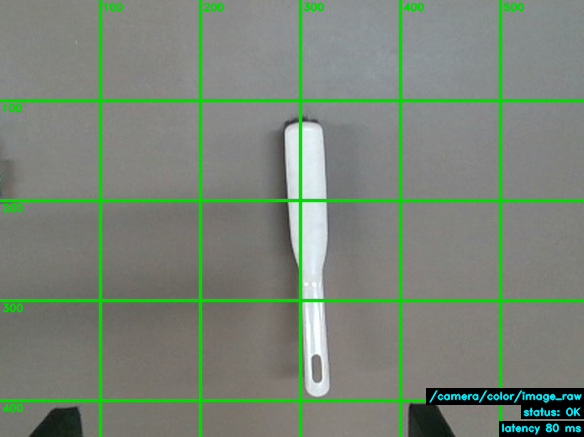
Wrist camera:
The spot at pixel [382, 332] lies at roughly 0.643 m from the camera.
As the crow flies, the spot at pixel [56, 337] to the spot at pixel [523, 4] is 0.628 m.
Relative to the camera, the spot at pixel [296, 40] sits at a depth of 0.573 m.
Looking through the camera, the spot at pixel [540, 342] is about 0.647 m away.
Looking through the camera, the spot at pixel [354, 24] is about 0.571 m away.
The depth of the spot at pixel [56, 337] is 0.634 m.
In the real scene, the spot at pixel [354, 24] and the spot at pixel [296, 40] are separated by 0.061 m, point to point.
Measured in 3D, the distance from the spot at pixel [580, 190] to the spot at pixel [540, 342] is 0.181 m.
